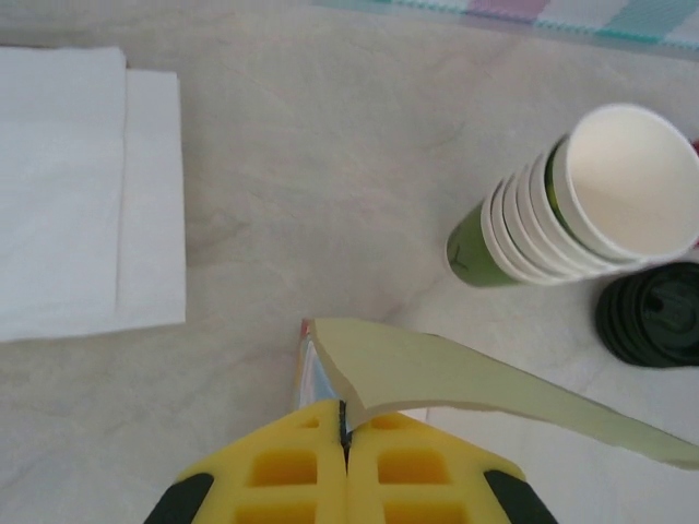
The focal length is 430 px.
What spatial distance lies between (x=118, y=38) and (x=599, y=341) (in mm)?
540

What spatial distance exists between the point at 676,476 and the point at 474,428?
0.689 feet

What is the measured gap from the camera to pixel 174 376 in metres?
0.34

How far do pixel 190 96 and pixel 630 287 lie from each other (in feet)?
1.41

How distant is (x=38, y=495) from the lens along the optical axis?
0.31 metres

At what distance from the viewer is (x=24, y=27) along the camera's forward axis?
1.235 ft

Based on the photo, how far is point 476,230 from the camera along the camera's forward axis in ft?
1.08

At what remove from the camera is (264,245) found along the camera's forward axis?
0.38 meters

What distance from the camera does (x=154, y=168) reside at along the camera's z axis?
0.32m

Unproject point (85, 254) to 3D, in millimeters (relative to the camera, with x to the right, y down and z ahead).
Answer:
(-175, -6, 290)

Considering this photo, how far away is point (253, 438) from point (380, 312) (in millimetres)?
315

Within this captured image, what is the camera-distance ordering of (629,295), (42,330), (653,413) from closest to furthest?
(42,330) < (629,295) < (653,413)

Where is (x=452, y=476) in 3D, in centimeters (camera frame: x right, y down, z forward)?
(1.6, 3.2, 6.3)

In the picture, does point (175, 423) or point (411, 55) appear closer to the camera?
point (175, 423)

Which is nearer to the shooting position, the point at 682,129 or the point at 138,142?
the point at 138,142

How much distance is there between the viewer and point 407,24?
45.3 cm

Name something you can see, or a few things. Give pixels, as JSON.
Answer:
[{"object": "paper bag", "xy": [469, 389]}]

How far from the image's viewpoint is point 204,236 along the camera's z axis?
369mm
